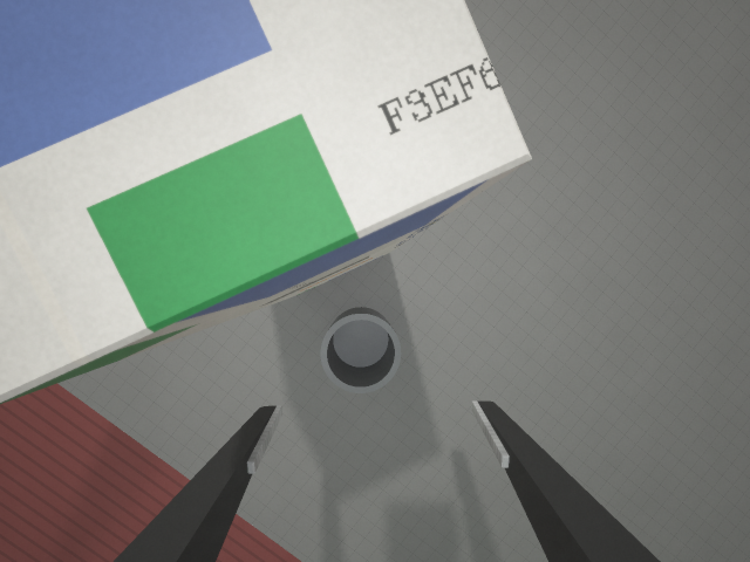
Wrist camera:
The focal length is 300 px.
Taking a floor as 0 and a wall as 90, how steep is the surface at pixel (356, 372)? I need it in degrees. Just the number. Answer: 88
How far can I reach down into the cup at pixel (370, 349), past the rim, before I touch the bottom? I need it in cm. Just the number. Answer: 3.9
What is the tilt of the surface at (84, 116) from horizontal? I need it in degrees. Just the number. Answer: 0
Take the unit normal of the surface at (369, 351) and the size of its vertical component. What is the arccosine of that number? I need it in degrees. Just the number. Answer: 0
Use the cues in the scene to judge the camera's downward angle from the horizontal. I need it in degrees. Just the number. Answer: 87
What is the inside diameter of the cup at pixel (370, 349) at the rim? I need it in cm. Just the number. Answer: 4.4
